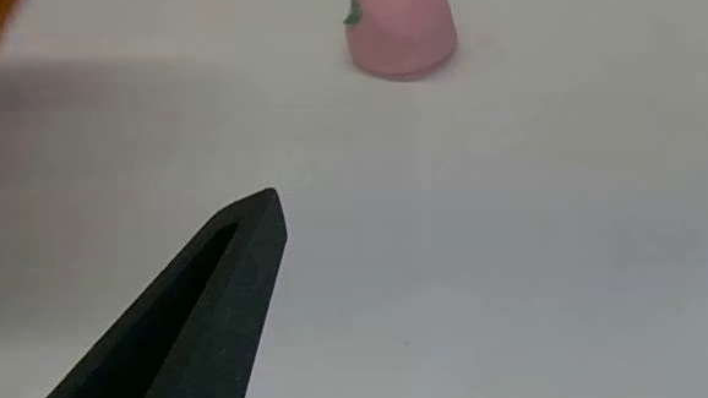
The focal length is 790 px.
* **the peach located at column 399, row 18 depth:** 18in
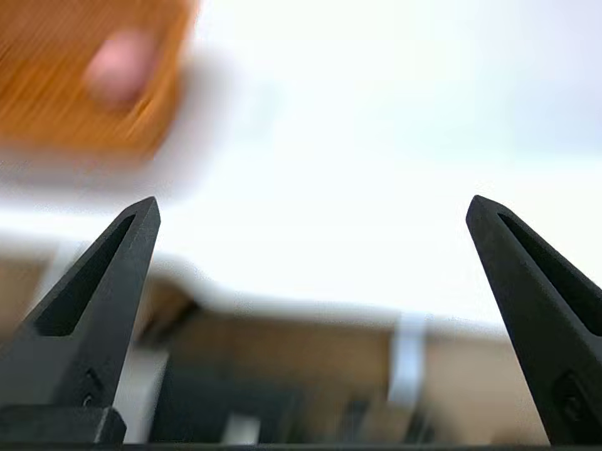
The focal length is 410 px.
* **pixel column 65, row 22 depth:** 18in
